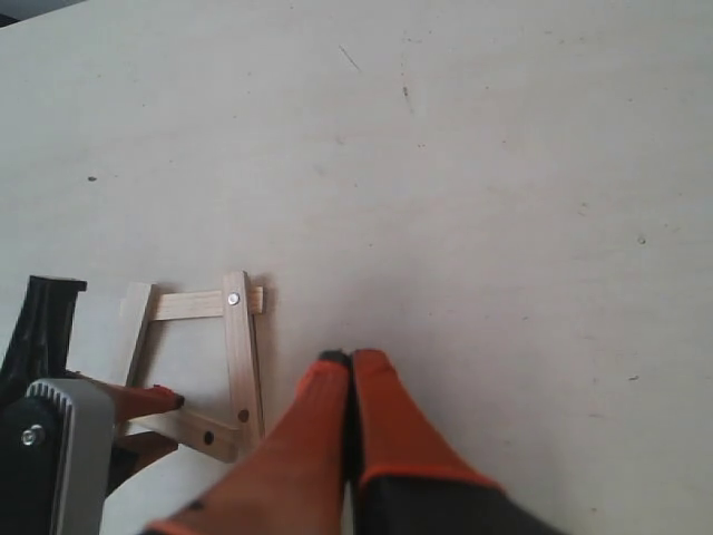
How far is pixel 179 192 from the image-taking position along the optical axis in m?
0.428

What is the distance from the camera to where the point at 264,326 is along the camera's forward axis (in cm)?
37.2

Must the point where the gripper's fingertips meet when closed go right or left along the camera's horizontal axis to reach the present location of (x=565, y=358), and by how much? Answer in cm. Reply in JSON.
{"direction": "right", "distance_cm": 12.0}

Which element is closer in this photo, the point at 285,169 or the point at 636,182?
the point at 636,182

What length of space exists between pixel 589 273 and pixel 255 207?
0.754 ft

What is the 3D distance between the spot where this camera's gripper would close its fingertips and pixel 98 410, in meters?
0.127

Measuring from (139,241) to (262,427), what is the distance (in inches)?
6.94

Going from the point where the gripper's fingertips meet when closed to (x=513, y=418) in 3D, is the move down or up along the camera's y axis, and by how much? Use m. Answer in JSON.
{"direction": "down", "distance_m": 0.066}

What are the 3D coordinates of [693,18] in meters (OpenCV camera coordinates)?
(0.218, -0.146, 0.357)

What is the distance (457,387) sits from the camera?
0.325 meters

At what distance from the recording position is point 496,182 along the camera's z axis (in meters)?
0.359

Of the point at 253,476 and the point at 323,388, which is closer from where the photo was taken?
the point at 253,476

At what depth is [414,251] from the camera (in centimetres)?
35.9

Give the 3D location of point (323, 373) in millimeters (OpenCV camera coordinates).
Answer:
(-6, 24, 104)

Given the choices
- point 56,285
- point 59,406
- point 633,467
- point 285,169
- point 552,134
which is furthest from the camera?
point 285,169

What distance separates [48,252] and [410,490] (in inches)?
17.90

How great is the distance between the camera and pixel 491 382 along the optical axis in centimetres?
32.0

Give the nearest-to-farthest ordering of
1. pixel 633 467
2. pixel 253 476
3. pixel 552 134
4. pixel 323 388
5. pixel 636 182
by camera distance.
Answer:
pixel 253 476
pixel 323 388
pixel 633 467
pixel 636 182
pixel 552 134

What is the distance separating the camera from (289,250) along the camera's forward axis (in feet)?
1.264

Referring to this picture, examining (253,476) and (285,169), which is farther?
(285,169)

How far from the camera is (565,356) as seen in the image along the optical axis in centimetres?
31.4

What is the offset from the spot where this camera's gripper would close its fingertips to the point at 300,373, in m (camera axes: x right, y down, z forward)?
(-0.035, 0.052, 0.234)

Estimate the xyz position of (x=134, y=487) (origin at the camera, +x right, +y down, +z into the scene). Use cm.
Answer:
(-14.3, 15.8, 36.0)

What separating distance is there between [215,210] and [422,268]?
0.543 ft

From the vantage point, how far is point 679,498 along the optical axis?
0.913 feet

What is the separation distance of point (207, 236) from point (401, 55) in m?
0.198

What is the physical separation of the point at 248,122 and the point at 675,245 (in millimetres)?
306
